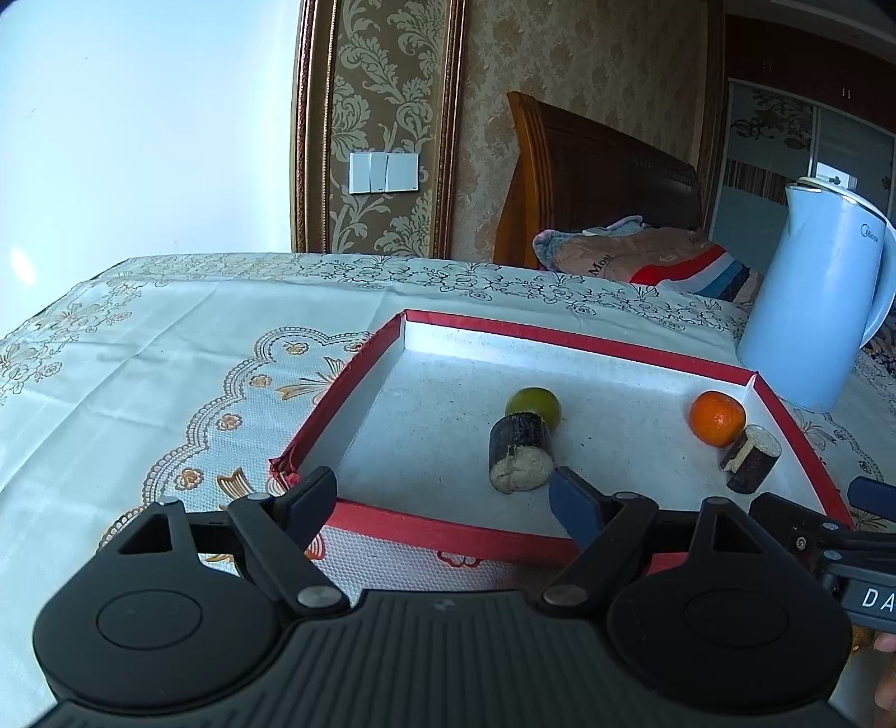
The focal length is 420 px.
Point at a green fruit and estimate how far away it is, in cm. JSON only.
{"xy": [535, 406], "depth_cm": 23.8}
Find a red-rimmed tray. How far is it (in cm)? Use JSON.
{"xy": [426, 527], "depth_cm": 16.3}
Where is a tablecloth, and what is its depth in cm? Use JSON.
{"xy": [168, 359], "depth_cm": 29.7}
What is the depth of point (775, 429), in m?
0.25
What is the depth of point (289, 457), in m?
0.18
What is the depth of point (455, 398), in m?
0.28
